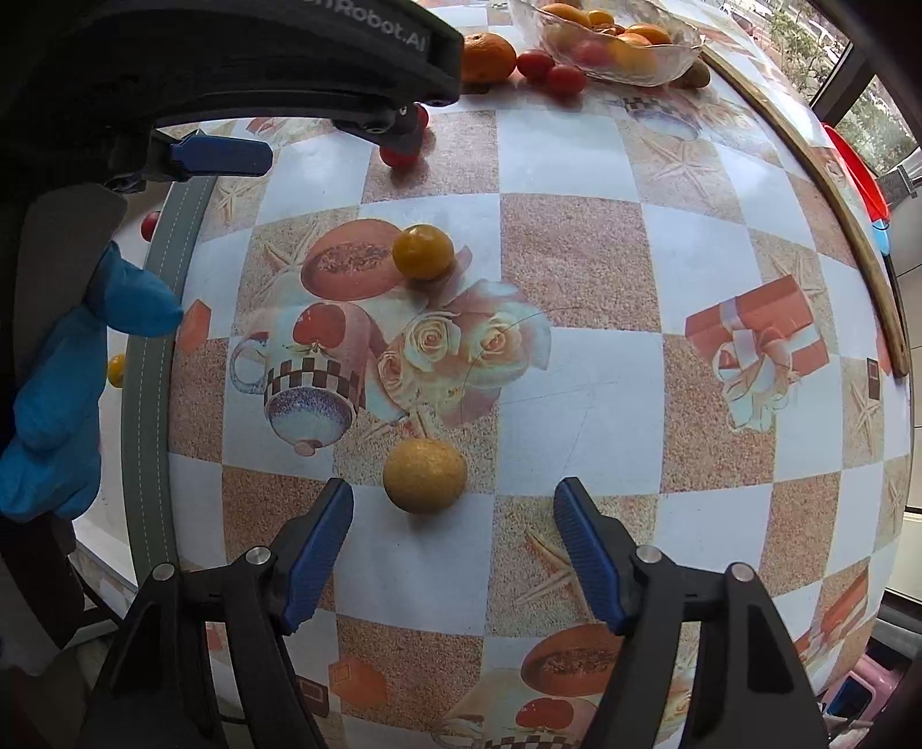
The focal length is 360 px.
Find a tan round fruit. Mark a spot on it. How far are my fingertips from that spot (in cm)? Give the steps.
Where the fingertips would meet: pixel (455, 491), depth: about 12.9 cm
Tan round fruit: pixel (424, 472), depth: about 11.1 cm
Ahead = object depth - fingertip depth = 11.1 - 12.9 = -1.8 cm
Right of the fingertips: about -1.0 cm
Down from the fingertips: about -1.1 cm
Straight-line distance = sqrt(ahead^2 + right^2 + down^2) = sqrt((-1.8)^2 + (-1.0)^2 + (-1.1)^2) = 2.3 cm
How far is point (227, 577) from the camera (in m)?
0.062
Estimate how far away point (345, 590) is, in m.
0.134
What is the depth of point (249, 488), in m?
0.146
